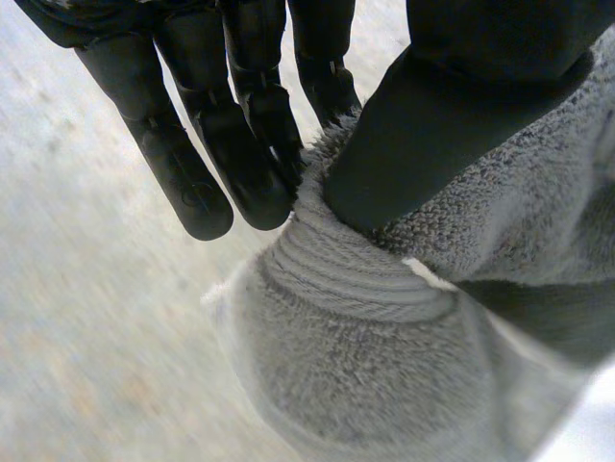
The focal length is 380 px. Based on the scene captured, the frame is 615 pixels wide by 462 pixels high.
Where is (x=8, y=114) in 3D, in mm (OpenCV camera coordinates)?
(-453, -181, 564)

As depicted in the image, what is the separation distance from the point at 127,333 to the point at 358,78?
566 mm

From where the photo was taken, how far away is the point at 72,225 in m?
0.524

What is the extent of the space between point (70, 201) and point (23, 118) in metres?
0.160

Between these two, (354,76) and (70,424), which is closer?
(70,424)

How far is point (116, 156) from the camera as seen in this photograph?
0.569m

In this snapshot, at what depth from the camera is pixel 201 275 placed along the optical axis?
52.7 cm

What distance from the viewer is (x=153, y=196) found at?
558 millimetres

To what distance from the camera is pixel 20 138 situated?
55.4 centimetres

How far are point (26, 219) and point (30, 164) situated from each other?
0.087 m

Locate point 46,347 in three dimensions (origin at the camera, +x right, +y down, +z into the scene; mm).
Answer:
(-326, 142, 465)

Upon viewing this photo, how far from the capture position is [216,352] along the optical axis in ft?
1.635

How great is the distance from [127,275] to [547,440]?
0.625m

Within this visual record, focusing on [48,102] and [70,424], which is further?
[48,102]

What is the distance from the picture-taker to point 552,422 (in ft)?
1.754

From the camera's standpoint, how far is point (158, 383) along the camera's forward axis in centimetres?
47.2

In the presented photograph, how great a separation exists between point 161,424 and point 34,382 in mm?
161

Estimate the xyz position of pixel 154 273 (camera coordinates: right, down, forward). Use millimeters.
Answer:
(-212, 54, 518)

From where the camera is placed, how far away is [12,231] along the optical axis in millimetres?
510

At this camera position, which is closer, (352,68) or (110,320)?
(110,320)

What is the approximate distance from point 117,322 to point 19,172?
0.267 meters
